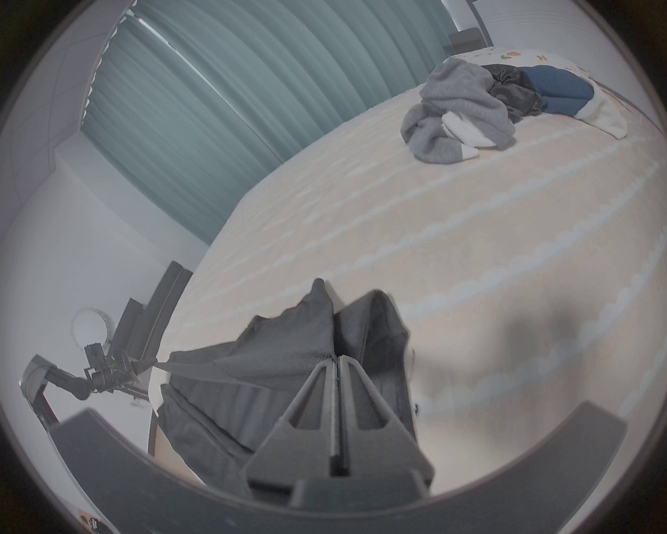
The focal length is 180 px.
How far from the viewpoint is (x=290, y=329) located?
0.194 meters

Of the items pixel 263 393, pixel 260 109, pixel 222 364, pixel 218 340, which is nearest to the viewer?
pixel 263 393

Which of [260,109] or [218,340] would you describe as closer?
[218,340]

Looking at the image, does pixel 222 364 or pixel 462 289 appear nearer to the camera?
pixel 462 289

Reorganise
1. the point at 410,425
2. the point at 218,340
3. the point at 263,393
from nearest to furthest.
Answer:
the point at 410,425 < the point at 263,393 < the point at 218,340

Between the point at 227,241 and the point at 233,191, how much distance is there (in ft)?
4.034

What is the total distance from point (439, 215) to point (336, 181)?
0.263 meters

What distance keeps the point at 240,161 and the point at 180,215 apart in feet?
4.038

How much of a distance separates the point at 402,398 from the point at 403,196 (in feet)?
0.763

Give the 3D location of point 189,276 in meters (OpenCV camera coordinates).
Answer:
(-1.778, 0.109, 1.862)

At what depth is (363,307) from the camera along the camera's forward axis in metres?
0.153

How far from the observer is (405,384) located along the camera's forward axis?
11.4 cm

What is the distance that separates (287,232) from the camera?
371 mm

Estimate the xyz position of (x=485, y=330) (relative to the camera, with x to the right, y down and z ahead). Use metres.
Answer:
(0.112, 0.046, 0.104)

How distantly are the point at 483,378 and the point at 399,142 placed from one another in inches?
16.77

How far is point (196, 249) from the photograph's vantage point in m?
2.074

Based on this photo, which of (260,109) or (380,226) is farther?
(260,109)

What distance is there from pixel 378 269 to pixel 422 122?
0.978 ft

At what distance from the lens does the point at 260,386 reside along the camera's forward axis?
176 millimetres

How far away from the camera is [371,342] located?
0.135 metres

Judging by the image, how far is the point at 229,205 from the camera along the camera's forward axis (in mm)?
1724

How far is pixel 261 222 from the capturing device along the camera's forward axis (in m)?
0.528

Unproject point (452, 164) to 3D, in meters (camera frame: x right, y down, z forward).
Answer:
(0.172, -0.148, 0.209)
